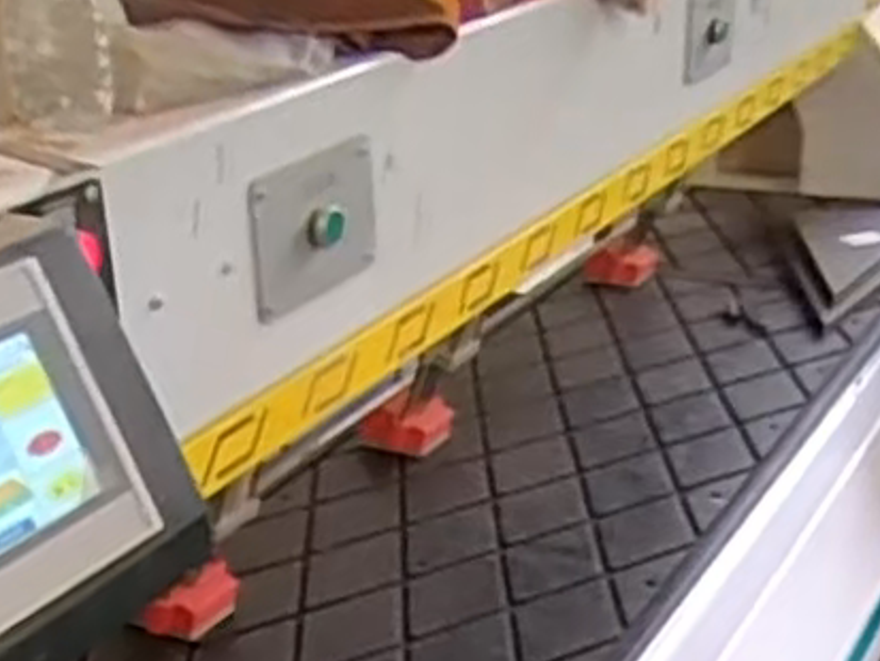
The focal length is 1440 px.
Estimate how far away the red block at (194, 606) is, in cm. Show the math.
Opposite edges: (144, 632), (230, 567)
Real size: about 9.1 cm
Size in the image = sqrt((230 - 144)^2 + (632 - 567)^2) = 108 px
Distance from the camera = focal length * real size / size in the image = 1440 * 9.1 / 108 = 121.3 cm
